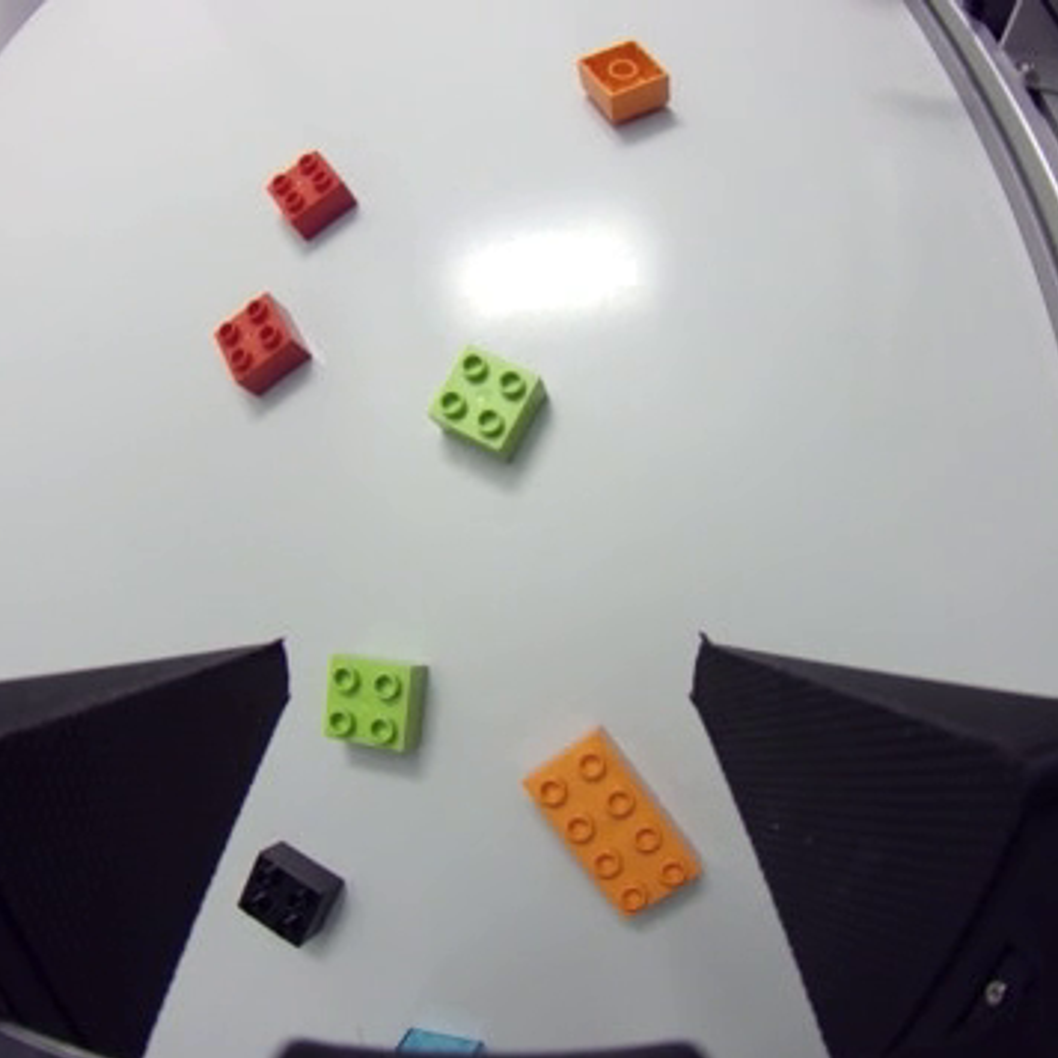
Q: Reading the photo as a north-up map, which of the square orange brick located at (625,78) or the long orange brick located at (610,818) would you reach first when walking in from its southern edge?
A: the long orange brick
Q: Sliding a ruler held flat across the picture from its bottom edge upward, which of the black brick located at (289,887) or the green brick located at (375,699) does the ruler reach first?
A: the black brick
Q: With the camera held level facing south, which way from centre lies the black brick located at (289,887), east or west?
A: east
